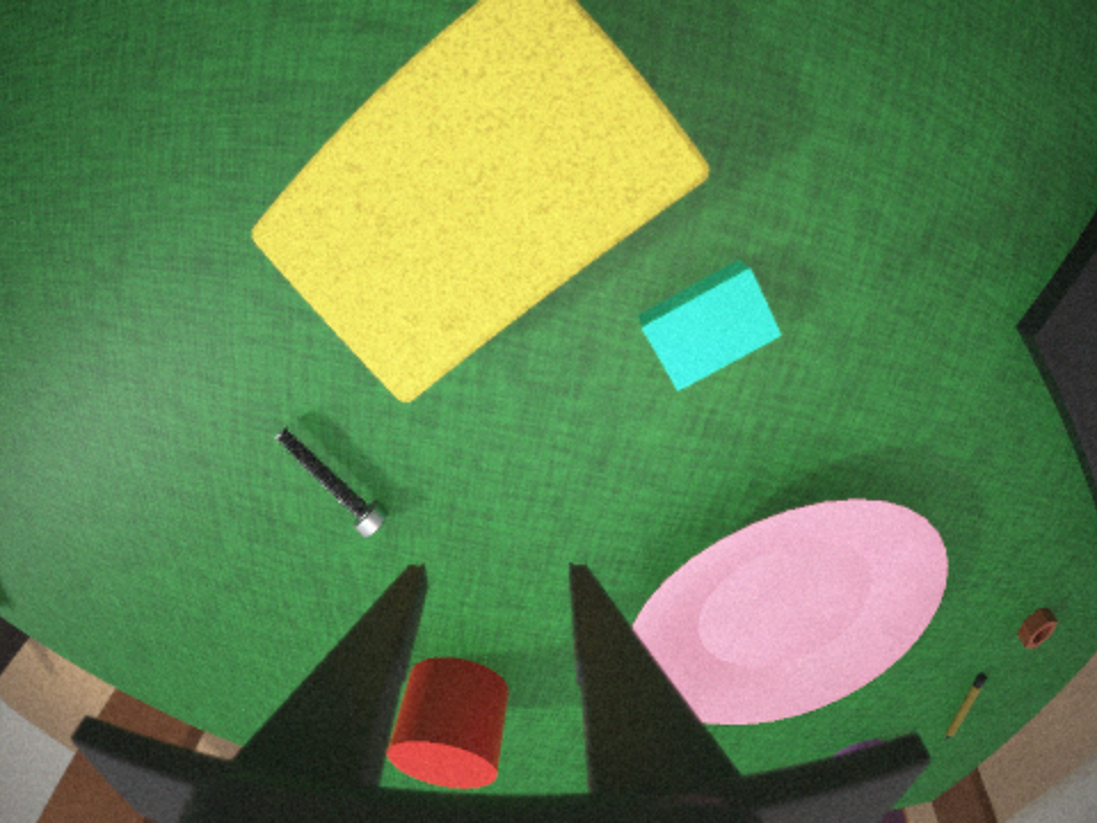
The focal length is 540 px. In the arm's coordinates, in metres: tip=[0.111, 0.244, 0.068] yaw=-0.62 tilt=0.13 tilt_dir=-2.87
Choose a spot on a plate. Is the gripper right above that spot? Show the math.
Plate: pixel (796, 609)
Going straight down, the gripper lands at: (531, 394)
Error right in the picture ~ 0.124 m
Error up in the picture ~ -0.109 m
Picture right, in the arm's axes = (cos(yaw), sin(yaw)) = (cos(-0.62), sin(-0.62)) = (0.814, -0.581)
Picture up, in the arm's axes = (-sin(yaw), cos(yaw)) = (0.581, 0.814)
Move = error right * picture right + error up * picture up = 0.124 * (0.814, -0.581) + (-0.109) * (0.581, 0.814) = (0.038, -0.161) m
Goal = tip + move = (0.111, 0.244) + (0.038, -0.161) = (0.149, 0.083) m
Length of the move = sqrt(0.038**2 + (-0.161)**2) = 0.165 m
Lined up (within 0.02 m)? 0.165 >= 0.02, so no
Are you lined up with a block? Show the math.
Block: pixel (709, 323)
Going straight down, the gripper lands at: (531, 394)
Error right in the picture ~ 0.057 m
Error up in the picture ~ 0.032 m
Picture right, in the arm's axes = (cos(yaw), sin(yaw)) = (cos(-0.62), sin(-0.62)) = (0.814, -0.581)
Picture up, in the arm's axes = (-sin(yaw), cos(yaw)) = (0.581, 0.814)
Move = error right * picture right + error up * picture up = 0.057 * (0.814, -0.581) + 0.032 * (0.581, 0.814) = (0.065, -0.007) m
Goal = tip + move = (0.111, 0.244) + (0.065, -0.007) = (0.176, 0.237) m
Length of the move = sqrt(0.065**2 + (-0.007)**2) = 0.065 m
Lined up (within 0.02 m)? 0.065 >= 0.02, so no
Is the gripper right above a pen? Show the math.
Pen: pixel (965, 705)
Going straight down, the gripper lands at: (531, 394)
Error right in the picture ~ 0.320 m
Error up in the picture ~ -0.246 m
Picture right, in the arm's axes = (cos(yaw), sin(yaw)) = (cos(-0.62), sin(-0.62)) = (0.814, -0.581)
Picture up, in the arm's axes = (-sin(yaw), cos(yaw)) = (0.581, 0.814)
Move = error right * picture right + error up * picture up = 0.320 * (0.814, -0.581) + (-0.246) * (0.581, 0.814) = (0.118, -0.386) m
Goal = tip + move = (0.111, 0.244) + (0.118, -0.386) = (0.229, -0.142) m
Length of the move = sqrt(0.118**2 + (-0.386)**2) = 0.404 m
Lined up (within 0.02 m)? 0.404 >= 0.02, so no
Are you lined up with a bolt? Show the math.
Bolt: pixel (337, 485)
Going straight down, the gripper lands at: (531, 394)
Error right in the picture ~ -0.078 m
Error up in the picture ~ -0.036 m
Picture right, in the arm's axes = (cos(yaw), sin(yaw)) = (cos(-0.62), sin(-0.62)) = (0.814, -0.581)
Picture up, in the arm's axes = (-sin(yaw), cos(yaw)) = (0.581, 0.814)
Move = error right * picture right + error up * picture up = -0.078 * (0.814, -0.581) + (-0.036) * (0.581, 0.814) = (-0.084, 0.016) m
Goal = tip + move = (0.111, 0.244) + (-0.084, 0.016) = (0.027, 0.260) m
Length of the move = sqrt((-0.084)**2 + 0.016**2) = 0.086 m
Lined up (within 0.02 m)? 0.086 >= 0.02, so no
